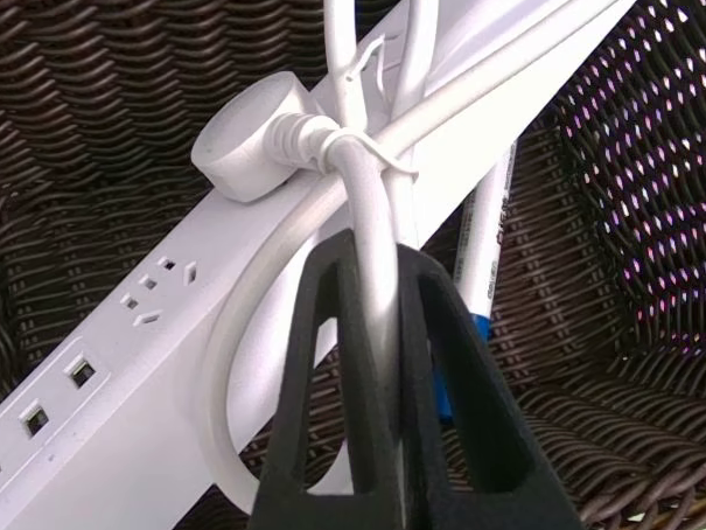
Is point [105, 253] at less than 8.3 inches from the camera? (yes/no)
no
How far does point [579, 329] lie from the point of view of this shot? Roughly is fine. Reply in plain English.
It's roughly 12 inches from the lens.
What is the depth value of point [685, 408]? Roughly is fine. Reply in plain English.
It's 10 inches away.
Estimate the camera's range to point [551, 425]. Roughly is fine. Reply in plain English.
It's roughly 10 inches from the lens.
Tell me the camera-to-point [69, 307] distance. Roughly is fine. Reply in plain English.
It's roughly 11 inches from the lens.
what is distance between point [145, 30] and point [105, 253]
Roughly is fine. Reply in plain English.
Around 4 inches, point to point.
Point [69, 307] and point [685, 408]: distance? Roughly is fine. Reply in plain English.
About 9 inches, straight-line.
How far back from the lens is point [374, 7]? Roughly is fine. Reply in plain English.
Depth: 10 inches.
